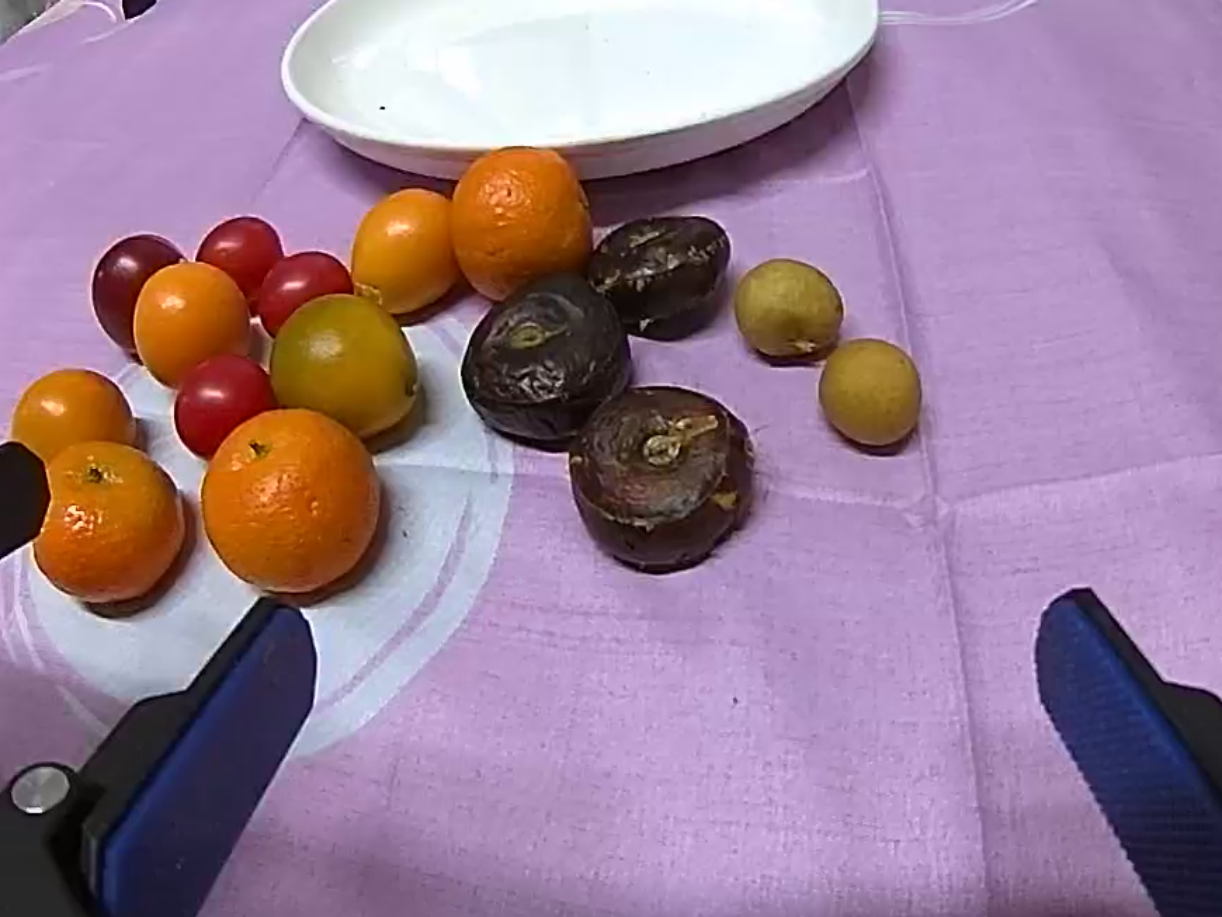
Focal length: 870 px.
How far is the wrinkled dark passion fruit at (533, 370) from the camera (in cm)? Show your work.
Actual size ~ 4.4 cm
Edge pixels: (484, 420), (604, 300)
Size in pixels = sqrt((604 - 484)**2 + (420 - 300)**2) = 170 px
Distance from the camera = focal length * actual size / size in pixels = 870 * 4.4 / 170 = 22.5 cm
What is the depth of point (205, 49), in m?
0.425
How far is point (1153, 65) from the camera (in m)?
0.341
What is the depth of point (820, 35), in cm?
36.2
